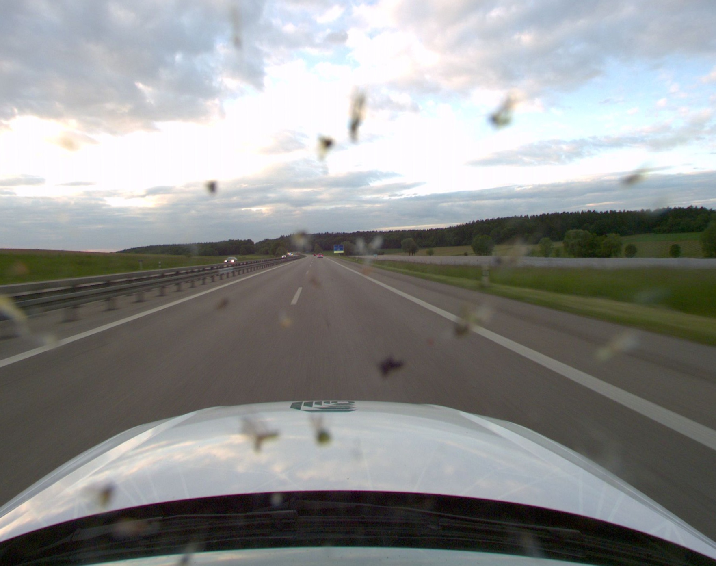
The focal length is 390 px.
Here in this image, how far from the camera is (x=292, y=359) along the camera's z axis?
5.93 metres

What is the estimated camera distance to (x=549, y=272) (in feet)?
54.4

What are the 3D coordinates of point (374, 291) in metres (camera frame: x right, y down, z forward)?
(0.58, 0.31, 16.25)

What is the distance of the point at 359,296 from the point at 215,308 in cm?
525

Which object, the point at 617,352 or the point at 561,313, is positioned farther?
the point at 561,313

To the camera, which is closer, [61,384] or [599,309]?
[61,384]

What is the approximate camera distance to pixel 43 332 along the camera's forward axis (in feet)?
26.6

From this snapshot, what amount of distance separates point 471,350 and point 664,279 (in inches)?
284

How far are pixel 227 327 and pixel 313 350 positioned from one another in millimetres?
2883

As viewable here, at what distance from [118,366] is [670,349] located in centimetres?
819

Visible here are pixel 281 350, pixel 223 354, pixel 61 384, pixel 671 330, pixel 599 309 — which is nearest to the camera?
pixel 61 384

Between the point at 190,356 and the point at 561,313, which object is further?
the point at 561,313

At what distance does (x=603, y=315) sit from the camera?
31.4ft

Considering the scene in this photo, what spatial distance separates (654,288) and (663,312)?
4.30 feet

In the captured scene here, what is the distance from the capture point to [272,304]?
1211cm

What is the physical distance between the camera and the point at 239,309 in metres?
11.2

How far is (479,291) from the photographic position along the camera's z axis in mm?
15930

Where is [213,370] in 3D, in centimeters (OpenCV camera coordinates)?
(-200, 118, 530)

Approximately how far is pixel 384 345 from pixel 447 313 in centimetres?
404

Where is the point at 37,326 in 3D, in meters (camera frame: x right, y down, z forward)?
(-8.00, 1.10, 9.11)

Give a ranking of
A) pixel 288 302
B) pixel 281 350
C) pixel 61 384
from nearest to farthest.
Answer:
1. pixel 61 384
2. pixel 281 350
3. pixel 288 302

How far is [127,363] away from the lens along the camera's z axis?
18.0ft

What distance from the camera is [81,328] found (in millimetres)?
8302
